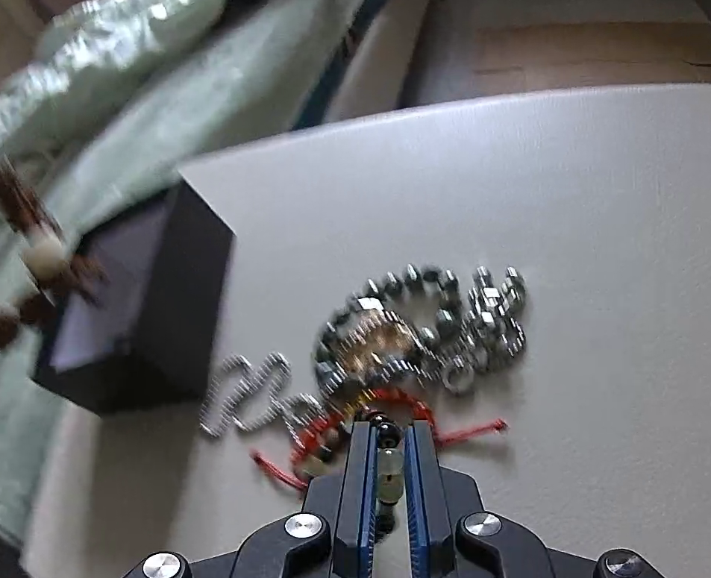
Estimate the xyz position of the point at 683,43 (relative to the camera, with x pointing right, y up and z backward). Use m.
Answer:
(0.795, 0.634, -0.804)

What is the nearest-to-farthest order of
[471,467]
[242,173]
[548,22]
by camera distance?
[471,467] < [242,173] < [548,22]

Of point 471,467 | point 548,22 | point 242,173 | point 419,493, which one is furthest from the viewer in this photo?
point 548,22

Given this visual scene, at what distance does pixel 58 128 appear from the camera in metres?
0.709

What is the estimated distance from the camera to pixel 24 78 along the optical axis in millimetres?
1097

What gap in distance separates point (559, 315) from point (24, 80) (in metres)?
1.636

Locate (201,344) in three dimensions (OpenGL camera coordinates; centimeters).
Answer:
(-8.7, -3.1, -24.9)

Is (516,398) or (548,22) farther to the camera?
(548,22)

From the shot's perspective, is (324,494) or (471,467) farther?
(471,467)

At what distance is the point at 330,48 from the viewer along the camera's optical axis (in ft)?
2.226

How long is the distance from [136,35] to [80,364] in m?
0.690

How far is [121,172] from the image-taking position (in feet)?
1.544

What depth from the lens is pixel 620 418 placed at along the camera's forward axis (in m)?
0.139

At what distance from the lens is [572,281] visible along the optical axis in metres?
0.177

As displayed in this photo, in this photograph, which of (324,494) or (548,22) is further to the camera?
(548,22)

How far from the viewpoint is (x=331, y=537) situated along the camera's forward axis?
7.9 cm

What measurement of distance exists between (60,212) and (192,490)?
0.485 meters

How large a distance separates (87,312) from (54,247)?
0.075 meters

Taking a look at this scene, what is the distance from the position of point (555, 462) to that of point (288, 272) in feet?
0.560

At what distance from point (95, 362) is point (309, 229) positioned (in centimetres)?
14.4

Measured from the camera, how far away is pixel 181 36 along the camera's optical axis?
0.633 m

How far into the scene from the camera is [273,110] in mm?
548

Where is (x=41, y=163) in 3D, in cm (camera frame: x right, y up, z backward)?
(-63.2, 26.0, -74.2)
